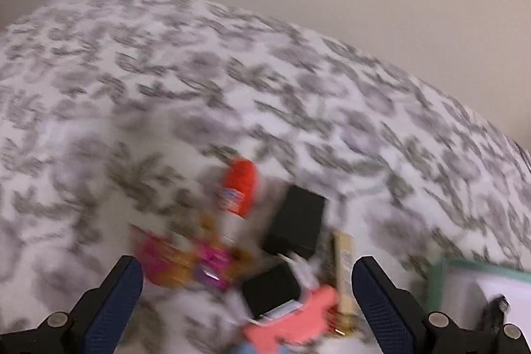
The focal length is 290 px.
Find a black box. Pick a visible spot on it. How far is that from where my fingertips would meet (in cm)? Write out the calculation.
Where the fingertips would meet: at (245, 257), depth ≈ 13.1 cm
Black box: at (295, 226), depth ≈ 21.0 cm
Forward = object depth - fingertip depth = 21.0 - 13.1 = 7.9 cm
Right of the fingertips ≈ 3.7 cm
Down from the fingertips ≈ -0.1 cm
Straight-line distance = √(forward² + right² + down²) = √(7.9² + 3.7² + (-0.1)²) = 8.7 cm
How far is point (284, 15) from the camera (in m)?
0.447
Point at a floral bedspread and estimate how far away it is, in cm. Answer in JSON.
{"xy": [104, 114], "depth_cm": 29.0}
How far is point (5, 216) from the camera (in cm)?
21.1
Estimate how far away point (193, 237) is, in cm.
22.7
